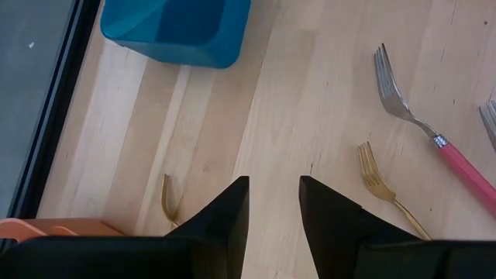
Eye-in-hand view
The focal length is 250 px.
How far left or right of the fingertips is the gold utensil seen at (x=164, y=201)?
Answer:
10.3 cm left
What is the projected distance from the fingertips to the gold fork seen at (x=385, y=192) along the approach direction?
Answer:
8.8 cm
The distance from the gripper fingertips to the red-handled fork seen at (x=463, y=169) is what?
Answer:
17.8 cm
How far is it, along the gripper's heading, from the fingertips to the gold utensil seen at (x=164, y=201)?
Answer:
13.5 cm
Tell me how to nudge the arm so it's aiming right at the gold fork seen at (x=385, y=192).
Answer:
10.4 cm right, 5.7 cm down
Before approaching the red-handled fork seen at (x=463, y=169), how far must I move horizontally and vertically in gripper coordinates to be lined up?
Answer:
15.6 cm right, 3.1 cm down
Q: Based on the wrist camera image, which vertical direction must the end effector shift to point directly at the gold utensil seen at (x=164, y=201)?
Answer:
down
